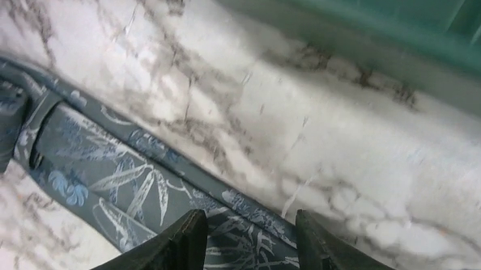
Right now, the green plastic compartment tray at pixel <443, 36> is 11.0 centimeters from the gripper tips.
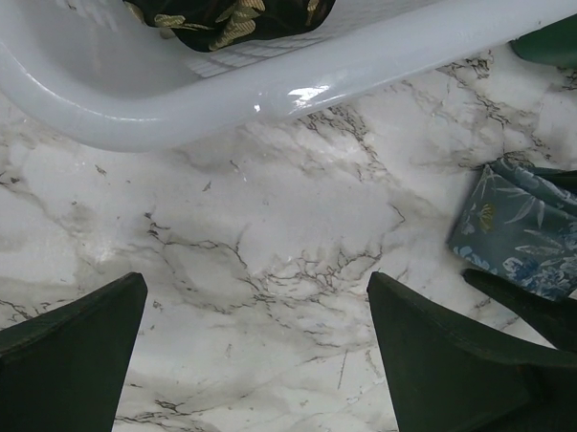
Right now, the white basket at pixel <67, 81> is 9.2 centimeters from the gripper tips.
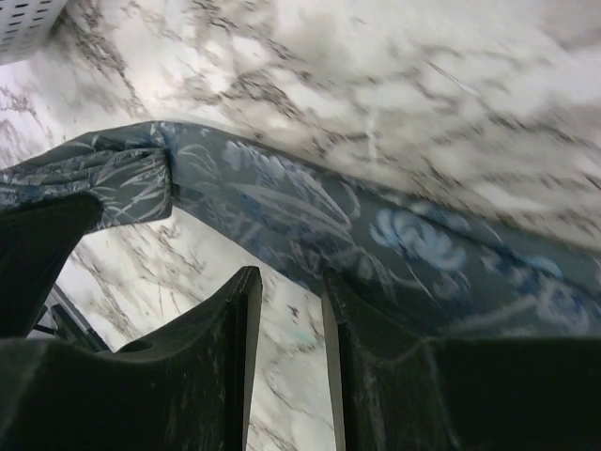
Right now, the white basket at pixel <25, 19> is 23.1 centimeters from the gripper tips.
